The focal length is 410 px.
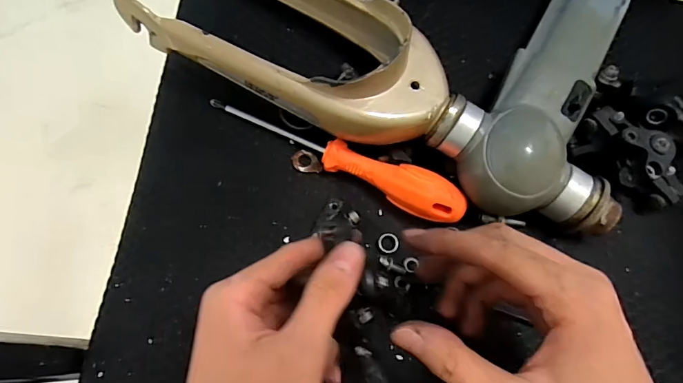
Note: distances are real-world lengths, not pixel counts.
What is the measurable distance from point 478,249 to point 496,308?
0.229ft

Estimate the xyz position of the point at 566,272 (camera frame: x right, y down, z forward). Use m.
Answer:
(0.098, 0.035, 0.178)

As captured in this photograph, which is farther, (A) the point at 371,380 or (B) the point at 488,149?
(B) the point at 488,149

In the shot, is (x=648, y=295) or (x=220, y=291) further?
(x=648, y=295)

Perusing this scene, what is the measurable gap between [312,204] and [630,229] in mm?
230

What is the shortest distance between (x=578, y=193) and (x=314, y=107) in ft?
0.599

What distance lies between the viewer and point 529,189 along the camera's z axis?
0.862 ft

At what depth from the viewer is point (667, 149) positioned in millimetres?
275

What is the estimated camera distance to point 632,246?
0.293 metres

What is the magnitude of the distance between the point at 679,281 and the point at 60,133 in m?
0.938

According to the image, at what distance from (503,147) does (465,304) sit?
0.340ft

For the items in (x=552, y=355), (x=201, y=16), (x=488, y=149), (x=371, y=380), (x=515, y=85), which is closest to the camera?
(x=552, y=355)

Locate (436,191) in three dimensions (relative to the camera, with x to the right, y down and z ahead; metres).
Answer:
(0.065, 0.000, 0.281)

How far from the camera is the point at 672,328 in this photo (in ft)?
0.900

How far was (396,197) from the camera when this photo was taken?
0.286 meters

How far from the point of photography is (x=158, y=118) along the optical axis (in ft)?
1.060

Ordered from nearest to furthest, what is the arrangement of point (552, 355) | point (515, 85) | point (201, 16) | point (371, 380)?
point (552, 355) → point (371, 380) → point (515, 85) → point (201, 16)

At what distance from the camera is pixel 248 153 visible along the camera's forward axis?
1.002 ft

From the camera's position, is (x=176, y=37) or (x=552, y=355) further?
(x=176, y=37)

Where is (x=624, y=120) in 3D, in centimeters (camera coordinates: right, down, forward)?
(20.9, -5.3, 30.2)

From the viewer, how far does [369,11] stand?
11.32 inches

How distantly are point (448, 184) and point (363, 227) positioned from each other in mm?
67

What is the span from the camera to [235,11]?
34.1 cm
